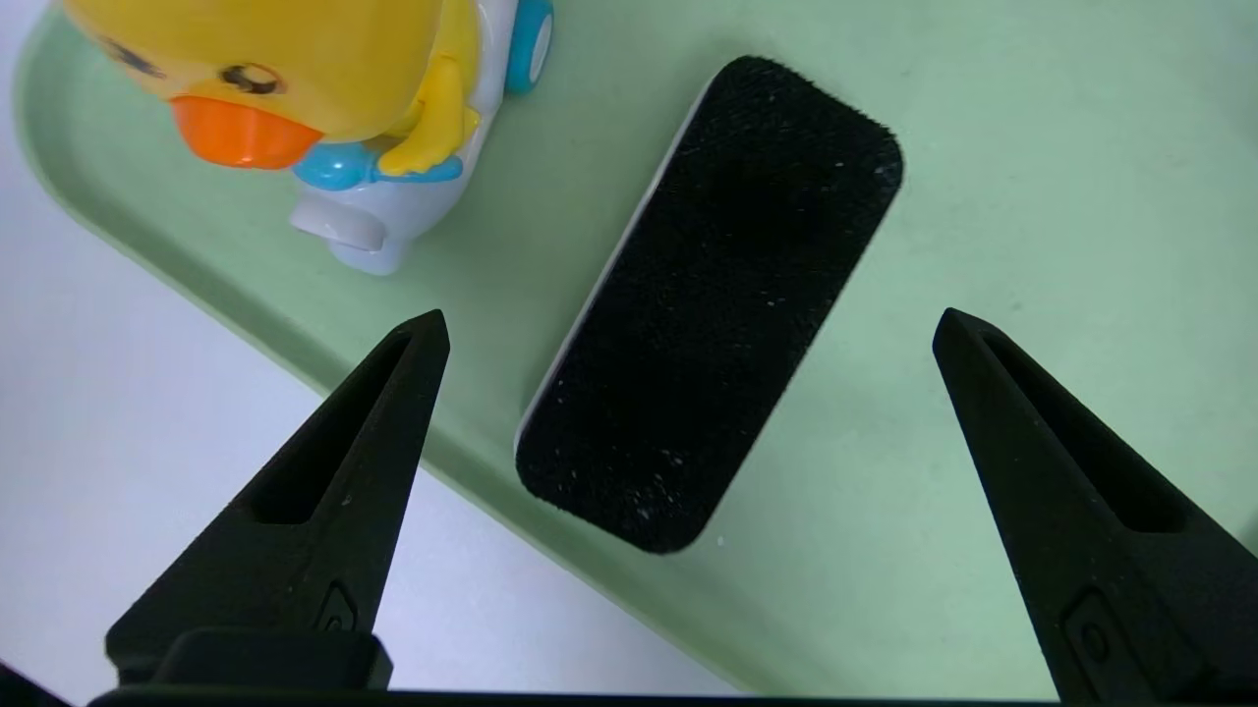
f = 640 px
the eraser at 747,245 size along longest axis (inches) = 5
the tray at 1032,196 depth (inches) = 7
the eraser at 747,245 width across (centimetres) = 5
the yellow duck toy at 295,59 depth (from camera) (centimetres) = 8
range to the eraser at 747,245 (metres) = 0.16
